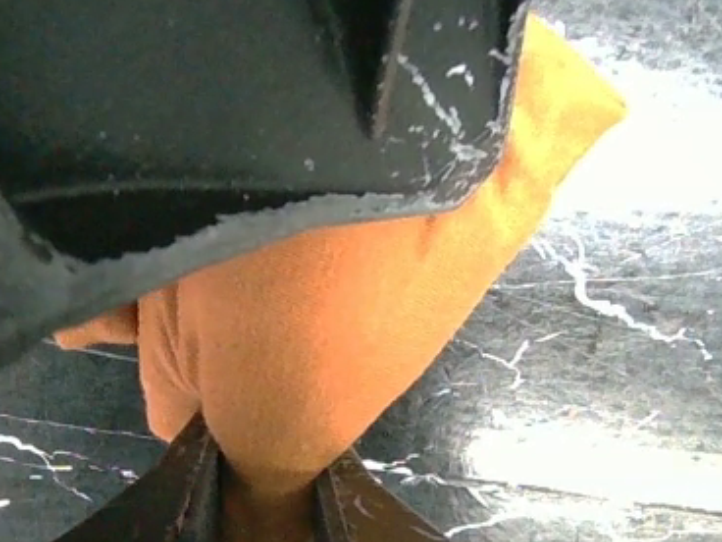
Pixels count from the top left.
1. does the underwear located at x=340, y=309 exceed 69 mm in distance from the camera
yep
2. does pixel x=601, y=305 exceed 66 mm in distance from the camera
yep
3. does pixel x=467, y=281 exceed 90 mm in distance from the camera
yep
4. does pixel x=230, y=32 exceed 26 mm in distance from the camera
yep
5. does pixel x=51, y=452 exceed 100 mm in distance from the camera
yep
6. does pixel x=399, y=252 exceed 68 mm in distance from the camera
yep
